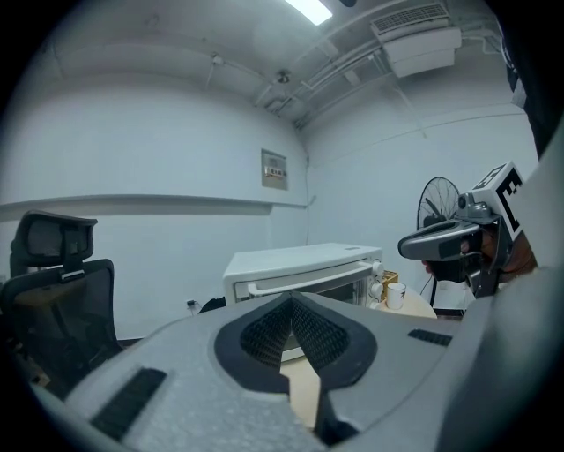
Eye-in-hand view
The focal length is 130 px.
Camera-to-surface at (x=269, y=214) range? Tell me briefly.
=> The depth is 6.0 ft.
Which is the more faraway one, the surface at (x=166, y=247) or the surface at (x=226, y=265)? Tell me briefly.
=> I think the surface at (x=226, y=265).
How far away does the surface at (x=232, y=244) sit from the point where this was shot? Tell me briefly.
=> I'd estimate 4.8 ft.
How far is it from the surface at (x=269, y=214) over to the surface at (x=166, y=247)? Tell me briefly.
=> Estimated: 4.2 ft.
i need the depth for the surface at (x=209, y=266)
Tell me briefly.
=> Looks like 4.2 ft.
